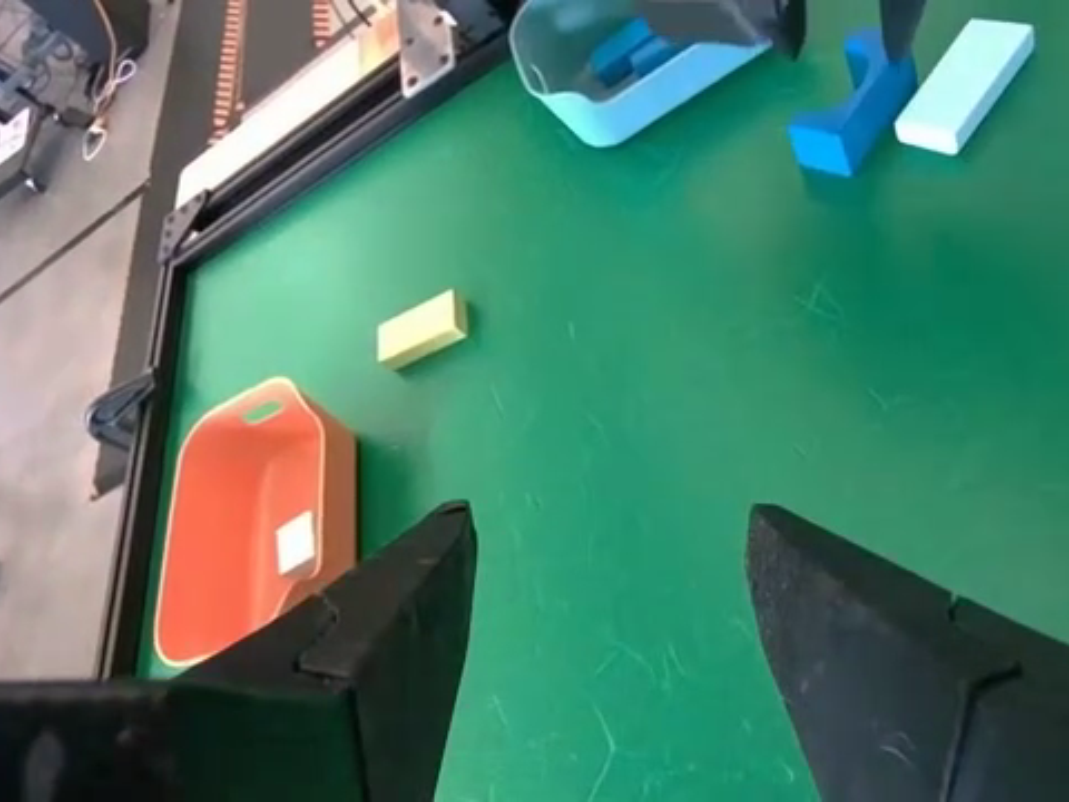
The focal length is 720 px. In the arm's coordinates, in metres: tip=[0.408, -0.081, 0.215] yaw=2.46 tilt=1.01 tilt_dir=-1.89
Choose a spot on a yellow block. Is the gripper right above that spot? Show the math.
Yellow block: pixel (424, 330)
Spot straight below the gripper: (853, 724)
Error right in the picture: about -0.199 m
Error up in the picture: about 0.237 m
Picture right, in the arm's axes = (cos(yaw), sin(yaw)) = (cos(2.46), sin(2.46)) = (-0.777, 0.630)
Picture up, in the arm's axes = (-sin(yaw), cos(yaw)) = (-0.630, -0.777)
Move = error right * picture right + error up * picture up = -0.199 * (-0.777, 0.630) + 0.237 * (-0.630, -0.777) = (0.005, -0.310) m
New position = tip + move = (0.408, -0.081) + (0.005, -0.310) = (0.413, -0.391) m
Distance to move = sqrt(0.005^2 + (-0.310)^2) = 0.310 m
Lined up (within 0.02 m)? 0.310 >= 0.02, so no
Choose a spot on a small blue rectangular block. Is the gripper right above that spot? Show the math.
Small blue rectangular block: pixel (613, 54)
Spot straight below the gripper: (853, 724)
Error right in the picture: about -0.051 m
Error up in the picture: about 0.380 m
Picture right, in the arm's axes = (cos(yaw), sin(yaw)) = (cos(2.46), sin(2.46)) = (-0.777, 0.630)
Picture up, in the arm's axes = (-sin(yaw), cos(yaw)) = (-0.630, -0.777)
Move = error right * picture right + error up * picture up = -0.051 * (-0.777, 0.630) + 0.380 * (-0.630, -0.777) = (-0.200, -0.327) m
New position = tip + move = (0.408, -0.081) + (-0.200, -0.327) = (0.208, -0.408) m
Distance to move = sqrt((-0.200)^2 + (-0.327)^2) = 0.383 m
Lined up (within 0.02 m)? 0.383 >= 0.02, so no
